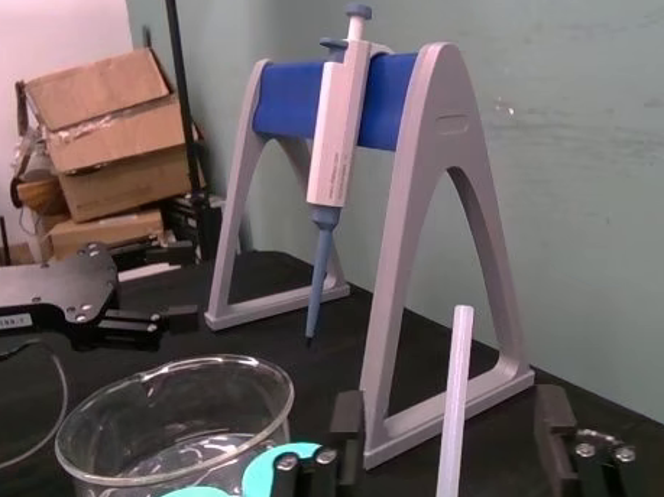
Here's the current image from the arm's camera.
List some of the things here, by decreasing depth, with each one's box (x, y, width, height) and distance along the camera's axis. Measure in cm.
1. cardboard box: [59, 146, 131, 76], 169.8 cm
2. cardboard box: [46, 95, 138, 78], 168.1 cm
3. cardboard box: [49, 209, 114, 50], 159.8 cm
4. cardboard box: [25, 49, 144, 82], 159.5 cm
5. white pipette: [305, 4, 83, 341], 40.2 cm
6. pipette stand: [205, 43, 329, 425], 35.8 cm

